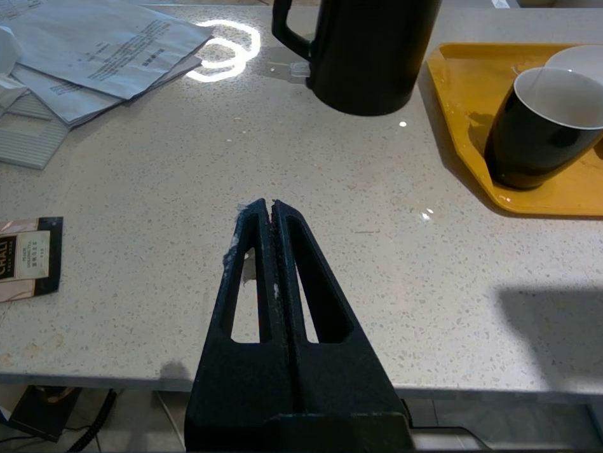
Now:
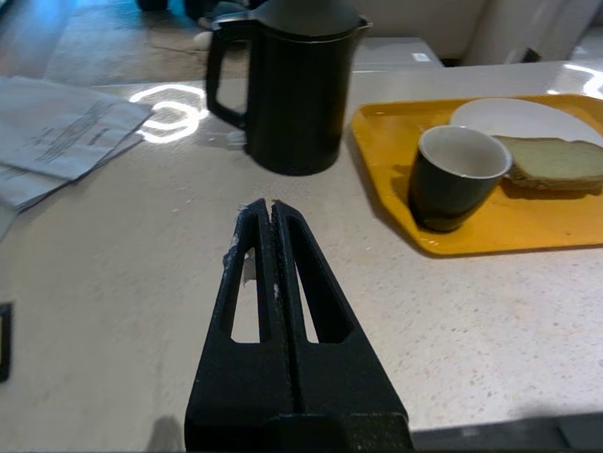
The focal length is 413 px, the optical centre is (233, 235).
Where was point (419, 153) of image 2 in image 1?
[510, 95]
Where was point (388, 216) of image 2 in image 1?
[461, 167]
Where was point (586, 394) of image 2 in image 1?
out of view
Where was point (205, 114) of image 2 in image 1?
[268, 42]
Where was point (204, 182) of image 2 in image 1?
[263, 113]
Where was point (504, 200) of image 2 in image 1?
[595, 161]
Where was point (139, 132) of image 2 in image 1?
[196, 56]
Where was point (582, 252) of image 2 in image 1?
out of view
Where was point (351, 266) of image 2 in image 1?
[414, 216]
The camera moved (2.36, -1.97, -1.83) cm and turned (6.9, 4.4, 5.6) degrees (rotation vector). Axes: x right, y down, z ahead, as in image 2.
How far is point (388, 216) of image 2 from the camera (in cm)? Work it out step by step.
Same point in image 1: (461, 167)
Lens distortion: small
Without the rotation = (461, 167) rotated by (-6.9, -4.4, -5.6) degrees = (413, 200)
Shift in x = 413 − 388 = 25 px
Pixels from centre = 413 − 233 = 180 px
Depth = (focal length × move right − pixels from centre × move ahead) / shift = (413 × 2.36 − 180 × (-1.83)) / 25 = (974.68 − (-329.4)) / 25 = 1304.08 / 25 = 52.2 cm
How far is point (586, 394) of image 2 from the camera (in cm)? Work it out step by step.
Same point in image 1: out of view, so can't triangulate
Depth ≈ 37.0 cm
